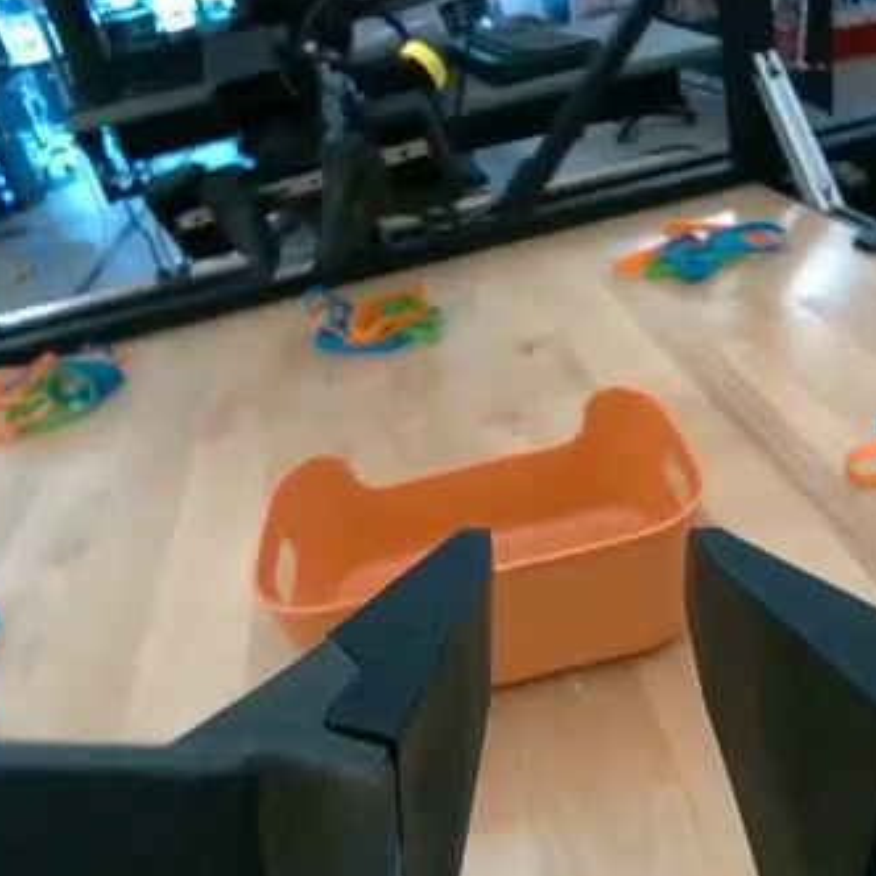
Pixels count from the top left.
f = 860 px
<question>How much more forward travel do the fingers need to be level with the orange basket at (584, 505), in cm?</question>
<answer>I'd say 23.7cm.</answer>
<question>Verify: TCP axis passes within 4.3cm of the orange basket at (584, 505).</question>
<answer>No.</answer>
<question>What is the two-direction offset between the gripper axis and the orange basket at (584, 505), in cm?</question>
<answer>It's 1.7cm right and 10.0cm down in the gripper's frame.</answer>
